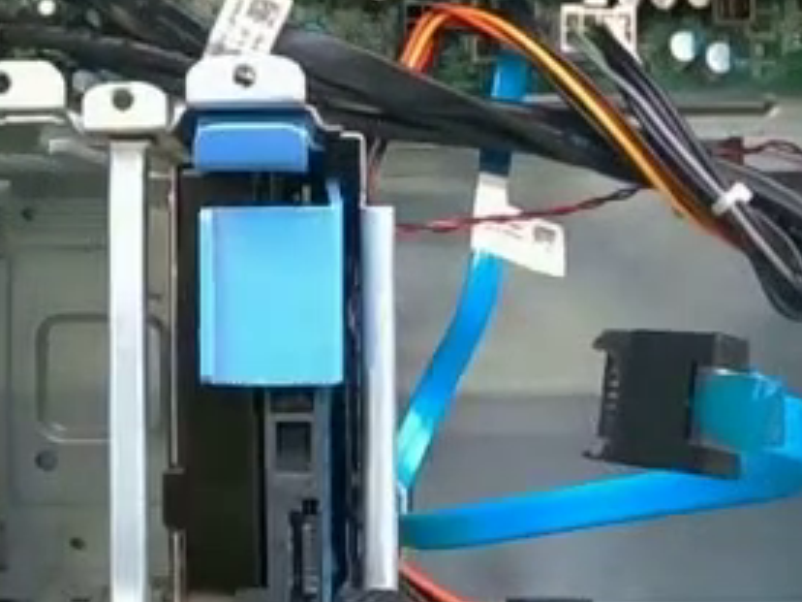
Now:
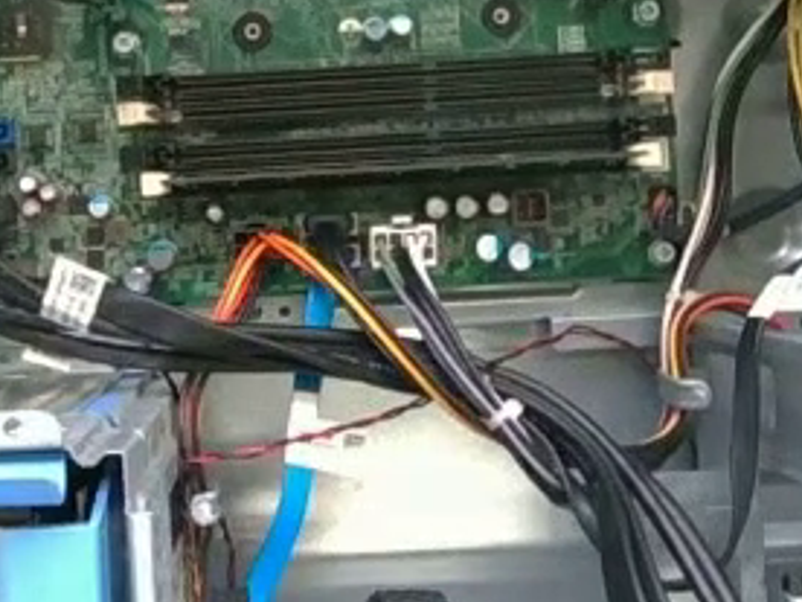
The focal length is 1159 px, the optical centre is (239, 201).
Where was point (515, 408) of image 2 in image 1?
[745, 193]
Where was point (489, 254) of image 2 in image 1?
[685, 53]
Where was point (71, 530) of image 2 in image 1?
[307, 211]
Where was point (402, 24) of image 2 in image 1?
out of view
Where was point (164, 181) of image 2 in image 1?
out of view
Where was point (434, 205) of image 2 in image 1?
out of view
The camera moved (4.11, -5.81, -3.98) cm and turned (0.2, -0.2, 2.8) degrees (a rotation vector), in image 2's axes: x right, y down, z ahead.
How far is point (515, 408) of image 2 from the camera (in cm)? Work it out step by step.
Same point in image 1: (745, 193)
Lens distortion: small
Without the rotation = (745, 193) rotated by (-0.2, 0.2, -2.8) degrees = (749, 172)
Shift in y = 172 - 408 = -236 px
Pixels from centre = 172 - 201 = -29 px
Depth = (focal length × move down - pixels from centre × move ahead) / shift = (1159 × (-5.81) - (-29) × (-3.98)) / (-236) = (-6733.79 - 115.42) / (-236) = -6849.21 / (-236) = 29.0 cm
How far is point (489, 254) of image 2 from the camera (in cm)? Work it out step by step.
Same point in image 1: (685, 53)
Lens distortion: small
Without the rotation = (685, 53) rotated by (-0.2, 0.2, -2.8) degrees = (682, 35)
Shift in y = 35 - 254 = -219 px
Pixels from centre = 35 - 201 = -166 px
Depth = (focal length × move down - pixels from centre × move ahead) / shift = (1159 × (-5.81) - (-166) × (-3.98)) / (-219) = (-6733.79 - 660.68) / (-219) = -7394.47 / (-219) = 33.8 cm
